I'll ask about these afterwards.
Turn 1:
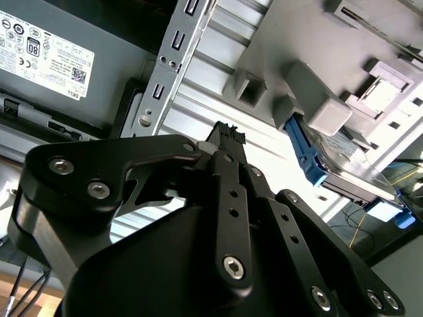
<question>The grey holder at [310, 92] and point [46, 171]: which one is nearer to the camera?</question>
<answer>Point [46, 171].</answer>
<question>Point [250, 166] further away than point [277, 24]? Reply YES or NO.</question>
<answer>NO</answer>
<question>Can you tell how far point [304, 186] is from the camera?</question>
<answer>0.438 m.</answer>
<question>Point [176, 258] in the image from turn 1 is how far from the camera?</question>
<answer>0.068 m, roughly.</answer>
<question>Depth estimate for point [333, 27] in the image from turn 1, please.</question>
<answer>About 0.301 m from the camera.</answer>
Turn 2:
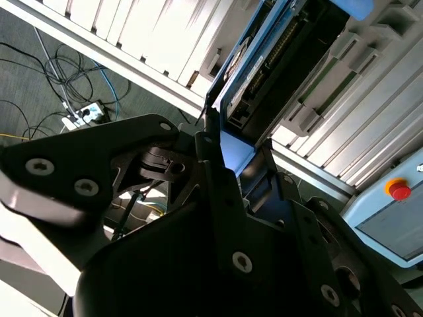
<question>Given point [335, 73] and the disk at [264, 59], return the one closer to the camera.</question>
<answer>It looks like the disk at [264, 59] is nearer.</answer>
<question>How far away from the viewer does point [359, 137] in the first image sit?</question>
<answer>Somewhere near 0.350 m.</answer>
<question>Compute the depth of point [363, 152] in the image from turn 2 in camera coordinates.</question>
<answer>0.452 m, roughly.</answer>
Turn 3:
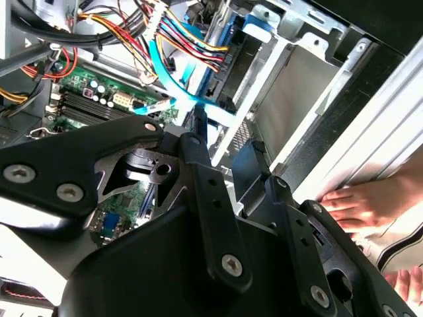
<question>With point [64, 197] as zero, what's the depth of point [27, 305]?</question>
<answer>Just about 0.247 m.</answer>
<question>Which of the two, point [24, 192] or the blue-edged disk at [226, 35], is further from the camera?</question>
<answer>The blue-edged disk at [226, 35] is the farther one.</answer>
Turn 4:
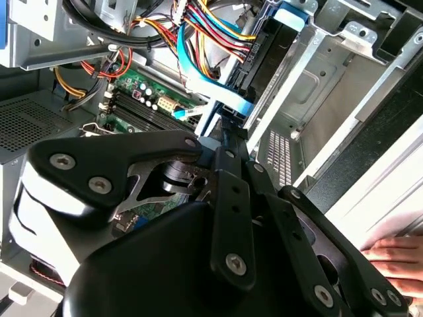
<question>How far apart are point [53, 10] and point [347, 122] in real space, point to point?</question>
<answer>Looks like 0.198 m.</answer>
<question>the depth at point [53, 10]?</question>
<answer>The camera is 0.168 m from point [53, 10].</answer>
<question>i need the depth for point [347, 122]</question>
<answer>Roughly 0.151 m.</answer>
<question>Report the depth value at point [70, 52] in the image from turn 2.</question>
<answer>The depth is 1.185 m.</answer>
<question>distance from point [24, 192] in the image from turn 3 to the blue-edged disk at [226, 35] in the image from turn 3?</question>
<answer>Around 0.146 m, point to point.</answer>
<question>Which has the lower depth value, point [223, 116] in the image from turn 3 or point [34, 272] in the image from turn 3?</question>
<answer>That would be point [34, 272] in the image from turn 3.</answer>
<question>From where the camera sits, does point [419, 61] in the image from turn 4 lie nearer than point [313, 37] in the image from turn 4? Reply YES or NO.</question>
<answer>YES</answer>
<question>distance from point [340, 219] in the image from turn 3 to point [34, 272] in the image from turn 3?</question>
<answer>~0.435 m</answer>
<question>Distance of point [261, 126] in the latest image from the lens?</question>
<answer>Looks like 0.178 m.</answer>
